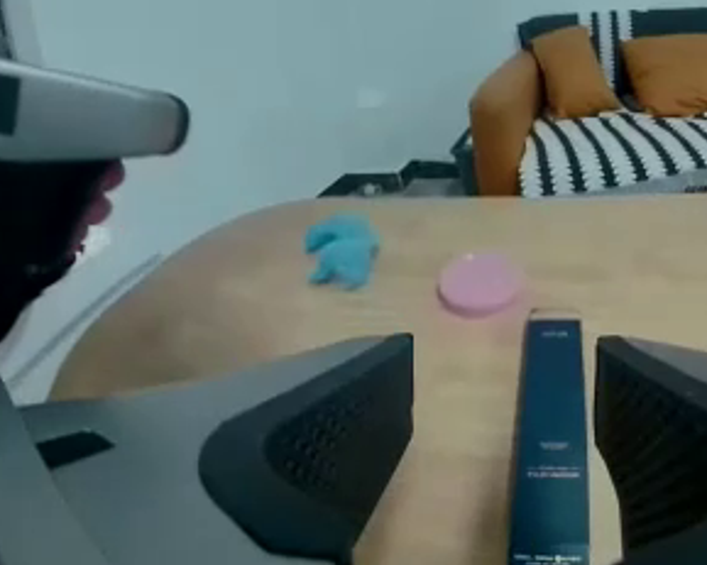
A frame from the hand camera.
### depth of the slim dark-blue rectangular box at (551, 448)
19.8 centimeters.

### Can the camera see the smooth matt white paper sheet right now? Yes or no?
No.

